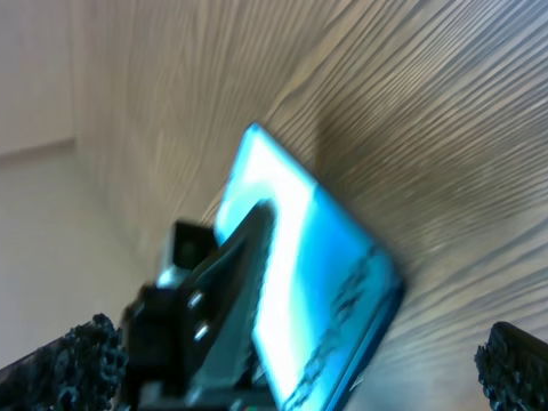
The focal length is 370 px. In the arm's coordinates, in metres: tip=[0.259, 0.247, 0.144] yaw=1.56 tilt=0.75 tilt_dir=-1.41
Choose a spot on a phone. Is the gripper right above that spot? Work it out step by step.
Phone: at (330, 291)
Where the gripper would land: (362, 290)
Gap right in the picture ≈ -0.013 m
Gap up in the picture ≈ -0.009 m
Picture right, in the arm's axes = (cos(yaw), sin(yaw)) = (cos(1.56), sin(1.56)) = (0.011, 1.000)
Picture up, in the arm's axes = (-sin(yaw), cos(yaw)) = (-1.000, 0.011)
Move = gap right · picture right + gap up · picture up = -0.013 · (0.011, 1.000) + (-0.009) · (-1.000, 0.011) = (0.009, -0.013) m
Goal = tip + move = (0.259, 0.247) + (0.009, -0.013) = (0.268, 0.234) m
Distance to move = √(0.009² + (-0.013)²) = 0.016 m
Lined up (within 0.02 m)? 0.016 < 0.02, so yes
